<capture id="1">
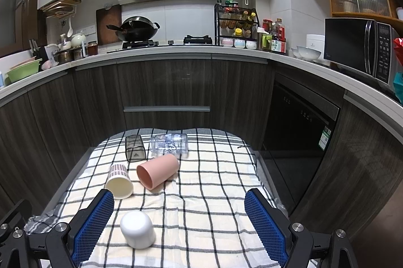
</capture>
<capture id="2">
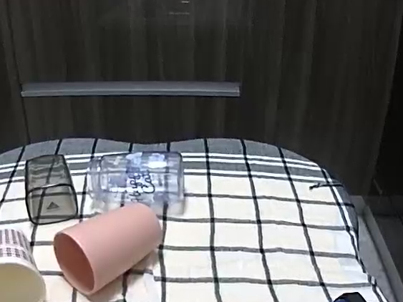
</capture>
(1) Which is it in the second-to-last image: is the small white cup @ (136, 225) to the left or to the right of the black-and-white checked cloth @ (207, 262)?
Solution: left
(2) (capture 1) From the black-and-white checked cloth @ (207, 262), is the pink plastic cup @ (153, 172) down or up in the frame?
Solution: up
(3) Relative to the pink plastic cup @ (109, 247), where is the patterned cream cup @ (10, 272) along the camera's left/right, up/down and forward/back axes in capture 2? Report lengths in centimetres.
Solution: left 9.6 cm; down 2.2 cm; back 3.5 cm
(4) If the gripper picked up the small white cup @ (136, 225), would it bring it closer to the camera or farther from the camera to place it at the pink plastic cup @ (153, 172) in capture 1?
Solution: farther
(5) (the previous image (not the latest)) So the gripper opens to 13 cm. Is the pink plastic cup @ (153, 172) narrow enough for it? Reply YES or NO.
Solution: YES
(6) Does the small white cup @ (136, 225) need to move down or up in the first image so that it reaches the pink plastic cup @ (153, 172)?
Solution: up
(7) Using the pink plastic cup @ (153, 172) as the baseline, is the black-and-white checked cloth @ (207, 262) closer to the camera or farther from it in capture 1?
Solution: closer
